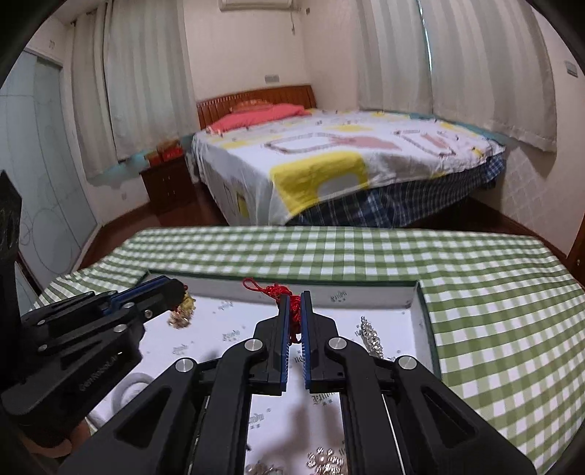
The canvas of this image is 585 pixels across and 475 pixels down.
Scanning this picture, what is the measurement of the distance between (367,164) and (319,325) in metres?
0.444

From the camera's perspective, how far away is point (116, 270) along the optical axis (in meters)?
0.344

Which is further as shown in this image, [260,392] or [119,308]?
[119,308]

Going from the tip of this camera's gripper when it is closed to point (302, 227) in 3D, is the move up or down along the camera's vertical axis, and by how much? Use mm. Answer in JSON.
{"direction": "up", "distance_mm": 67}

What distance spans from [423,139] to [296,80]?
2208 mm

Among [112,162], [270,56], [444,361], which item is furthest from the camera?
[270,56]

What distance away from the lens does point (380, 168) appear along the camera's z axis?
0.472m

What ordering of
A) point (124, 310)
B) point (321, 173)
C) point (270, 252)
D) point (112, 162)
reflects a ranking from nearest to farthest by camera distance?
point (124, 310) < point (270, 252) < point (321, 173) < point (112, 162)

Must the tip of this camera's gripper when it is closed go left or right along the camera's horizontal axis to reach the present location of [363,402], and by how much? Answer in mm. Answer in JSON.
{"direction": "right", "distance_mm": 17}

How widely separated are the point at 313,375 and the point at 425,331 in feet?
0.449

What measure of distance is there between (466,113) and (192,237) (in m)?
1.576

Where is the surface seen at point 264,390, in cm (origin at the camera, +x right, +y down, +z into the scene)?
(-1.1, 4.9, 6.4)

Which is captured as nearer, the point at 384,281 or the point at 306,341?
the point at 306,341

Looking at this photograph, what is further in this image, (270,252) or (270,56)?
(270,56)

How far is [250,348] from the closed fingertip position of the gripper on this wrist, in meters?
0.060

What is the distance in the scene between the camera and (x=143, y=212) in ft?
6.617

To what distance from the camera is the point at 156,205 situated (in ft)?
5.894

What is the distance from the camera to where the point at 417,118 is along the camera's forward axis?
125.5cm

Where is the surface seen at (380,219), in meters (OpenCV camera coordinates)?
(0.194, -0.058, 0.493)

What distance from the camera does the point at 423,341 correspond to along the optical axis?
0.492ft

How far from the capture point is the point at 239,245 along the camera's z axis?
36.9 centimetres

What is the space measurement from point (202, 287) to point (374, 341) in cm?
19.5

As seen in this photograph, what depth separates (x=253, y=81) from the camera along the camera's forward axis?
1976 mm

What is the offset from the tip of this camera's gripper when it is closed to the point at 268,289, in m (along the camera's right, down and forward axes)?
(-0.019, -0.007, 0.019)

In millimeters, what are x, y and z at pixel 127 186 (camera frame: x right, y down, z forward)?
(-1784, -613, 1828)

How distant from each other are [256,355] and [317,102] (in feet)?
9.353

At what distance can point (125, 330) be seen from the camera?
0.074 metres
